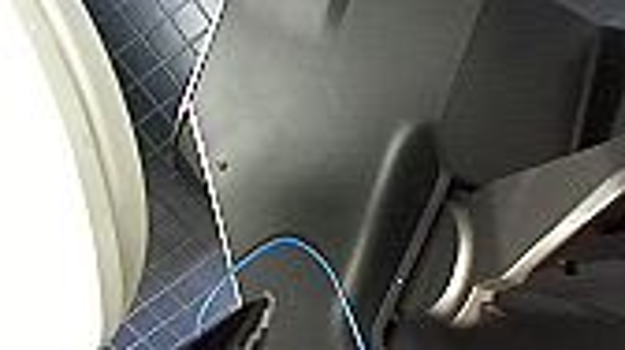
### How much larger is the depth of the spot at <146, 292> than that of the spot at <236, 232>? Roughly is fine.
About 35 centimeters.

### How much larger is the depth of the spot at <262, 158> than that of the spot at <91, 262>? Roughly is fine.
About 13 centimeters.

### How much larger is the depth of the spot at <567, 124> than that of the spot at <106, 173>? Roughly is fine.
About 21 centimeters.

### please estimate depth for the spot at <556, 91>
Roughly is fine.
About 38 centimeters.

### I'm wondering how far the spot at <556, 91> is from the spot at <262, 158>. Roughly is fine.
About 35 centimeters.

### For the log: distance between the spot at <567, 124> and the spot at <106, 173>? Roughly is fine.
About 46 centimeters.

